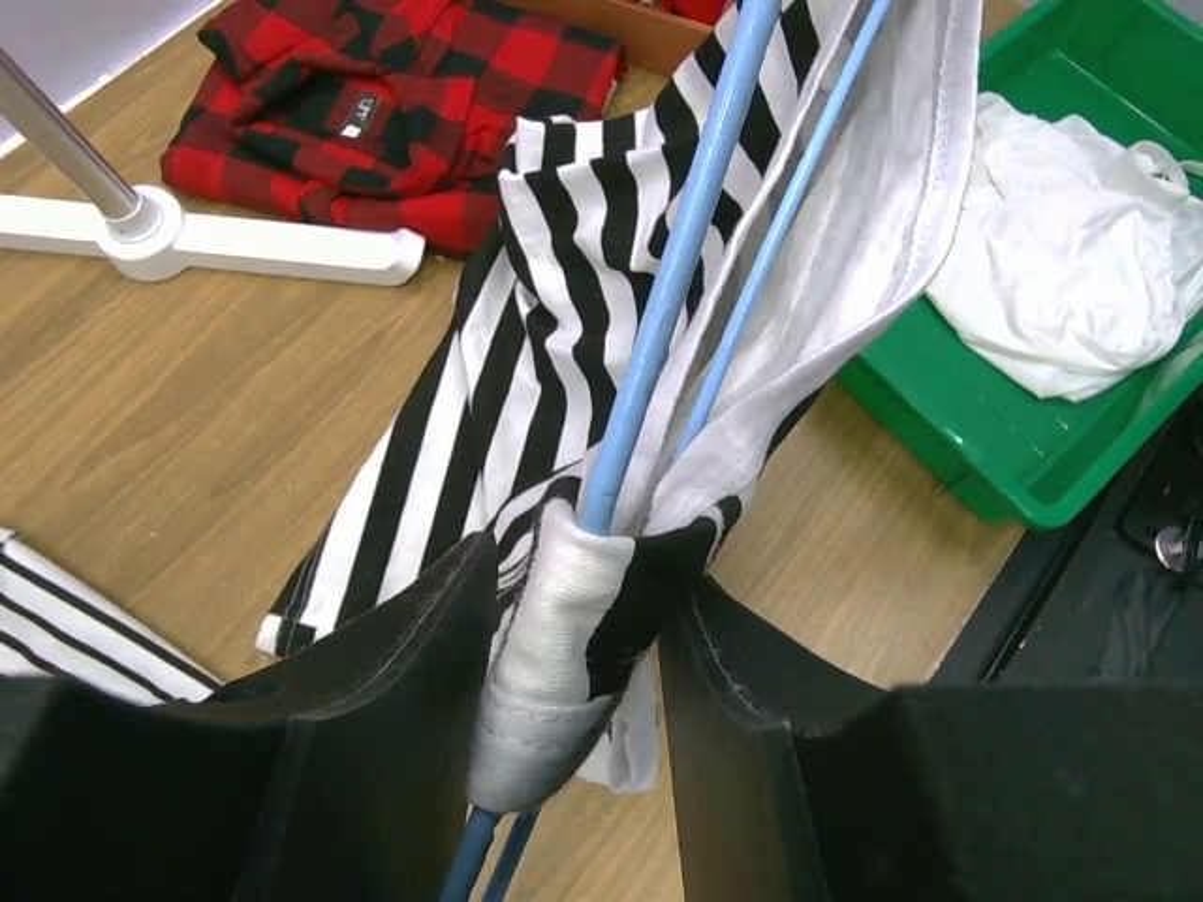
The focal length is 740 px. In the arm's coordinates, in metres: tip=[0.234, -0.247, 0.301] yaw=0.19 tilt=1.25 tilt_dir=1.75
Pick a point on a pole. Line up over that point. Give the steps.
Pole: at (40, 132)
Going straight down, the gripper lands at: (575, 552)
Gap right in the image ≈ -0.289 m
Gap up in the image ≈ 0.265 m
Image right, in the arm's axes = (cos(yaw), sin(yaw)) = (cos(0.19), sin(0.19)) = (0.982, 0.189)
Image up, in the arm's axes = (-sin(yaw), cos(yaw)) = (-0.189, 0.982)
Move = gap right × image right + gap up × image up = -0.289 × (0.982, 0.189) + 0.265 × (-0.189, 0.982) = (-0.334, 0.206) m
New position = tip + move = (0.234, -0.247) + (-0.334, 0.206) = (-0.100, -0.041) m
Distance to move = √((-0.334)² + 0.206²) = 0.392 m
Lined up before moving (within 0.02 m)? 0.392 ≥ 0.02, so no
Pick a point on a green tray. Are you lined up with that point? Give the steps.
Green tray: at (1025, 459)
Going straight down, the gripper lands at: (575, 552)
Gap right in the image ≈ 0.278 m
Gap up in the image ≈ 0.133 m
Image right, in the arm's axes = (cos(yaw), sin(yaw)) = (cos(0.19), sin(0.19)) = (0.982, 0.189)
Image up, in the arm's axes = (-sin(yaw), cos(yaw)) = (-0.189, 0.982)
Move = gap right × image right + gap up × image up = 0.278 × (0.982, 0.189) + 0.133 × (-0.189, 0.982) = (0.248, 0.183) m
New position = tip + move = (0.234, -0.247) + (0.248, 0.183) = (0.482, -0.064) m
Distance to move = √(0.248² + 0.183²) = 0.308 m
Lined up (within 0.02 m)? 0.308 ≥ 0.02, so no
